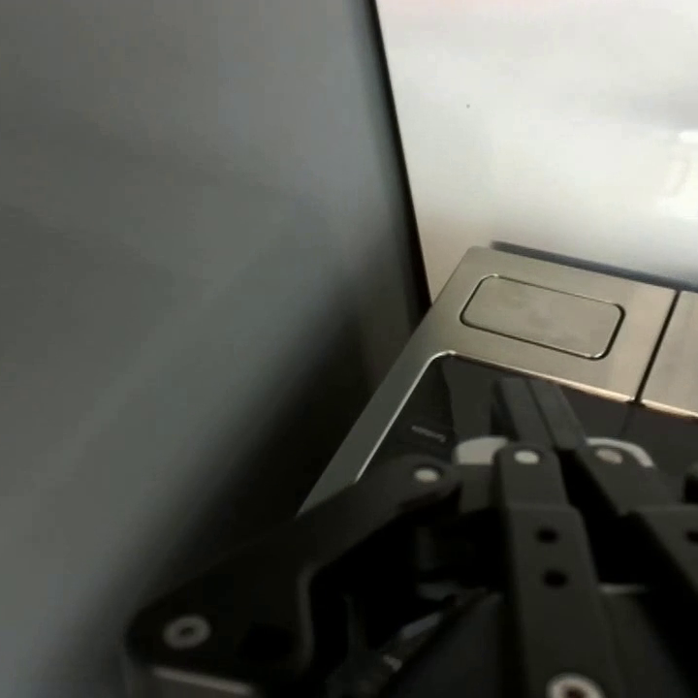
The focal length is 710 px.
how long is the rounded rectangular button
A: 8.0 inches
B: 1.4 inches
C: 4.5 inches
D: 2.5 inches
D
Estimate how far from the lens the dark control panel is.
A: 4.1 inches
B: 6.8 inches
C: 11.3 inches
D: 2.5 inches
C
